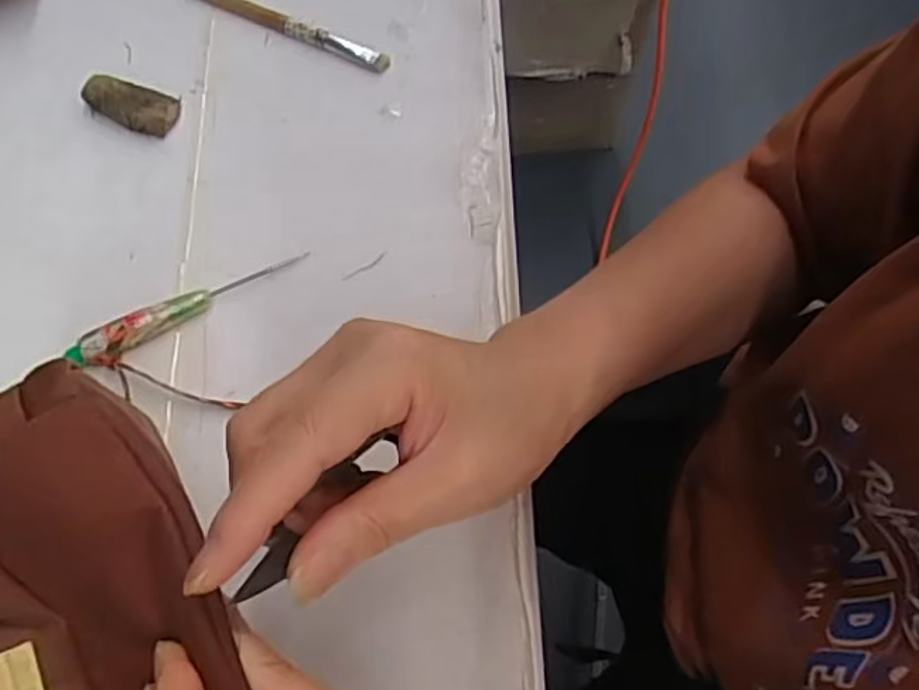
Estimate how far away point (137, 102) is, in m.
0.41
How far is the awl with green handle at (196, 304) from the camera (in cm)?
37.4
